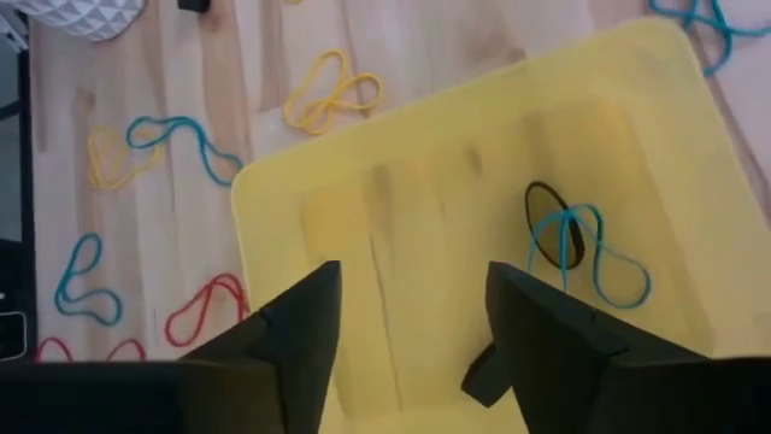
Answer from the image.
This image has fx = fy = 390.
Project the fingertip-to-yellow bin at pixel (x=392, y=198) vector onto the approach axis: how long is it? Roughly is fine.
Answer: 17 cm
So if I just push forward from here, do I pass within 1.5 cm of the yellow bin?
Answer: Nope
